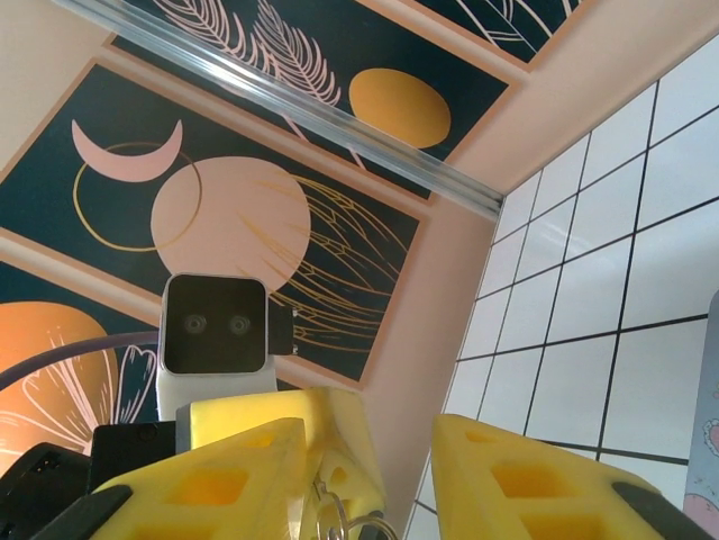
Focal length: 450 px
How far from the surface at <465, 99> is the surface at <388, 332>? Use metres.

My estimate is 0.379 metres.

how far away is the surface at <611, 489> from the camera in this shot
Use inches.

The depth is 2.4 inches.

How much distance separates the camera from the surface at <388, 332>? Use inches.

The depth is 28.8 inches.

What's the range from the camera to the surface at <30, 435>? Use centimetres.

I'd estimate 57.9 centimetres.

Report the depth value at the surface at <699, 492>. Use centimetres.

The camera is 18.8 centimetres from the surface at <699, 492>.

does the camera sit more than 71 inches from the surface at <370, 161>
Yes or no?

no

